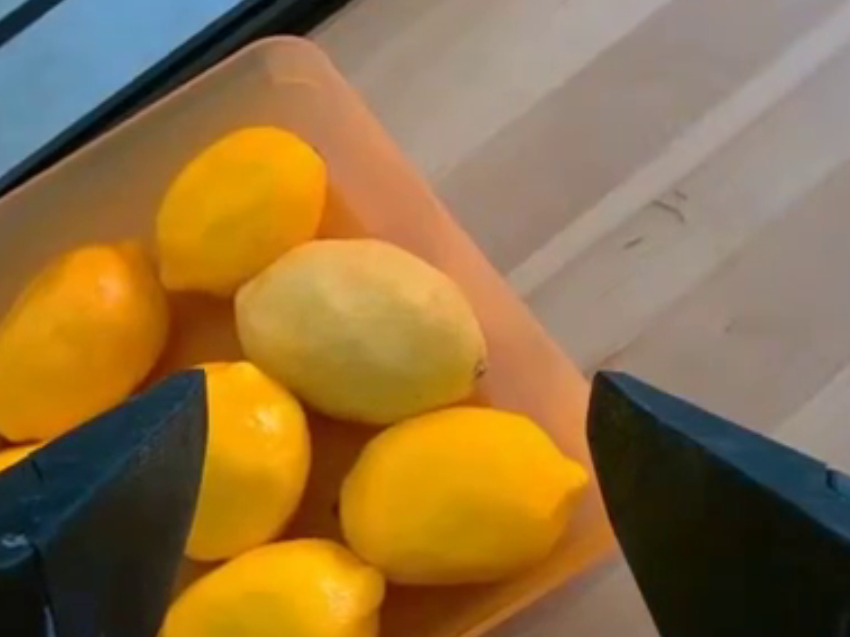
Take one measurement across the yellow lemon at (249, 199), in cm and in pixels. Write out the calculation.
Actual size ≈ 6.7 cm
Opposite edges: (160, 262), (317, 152)
Size in the image = √((317 − 160)² + (262 − 152)²) = 192 px
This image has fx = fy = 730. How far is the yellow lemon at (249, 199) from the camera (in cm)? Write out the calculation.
Depth = focal length × actual size ÷ size in the image = 730 × 6.7 ÷ 192 = 25.5 cm
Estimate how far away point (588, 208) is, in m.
0.271
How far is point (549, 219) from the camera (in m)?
0.272
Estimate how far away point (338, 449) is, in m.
0.227
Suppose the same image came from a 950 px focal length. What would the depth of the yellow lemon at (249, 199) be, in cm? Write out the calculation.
Depth = focal length × actual size ÷ size in the image = 950 × 6.7 ÷ 192 = 33.2 cm
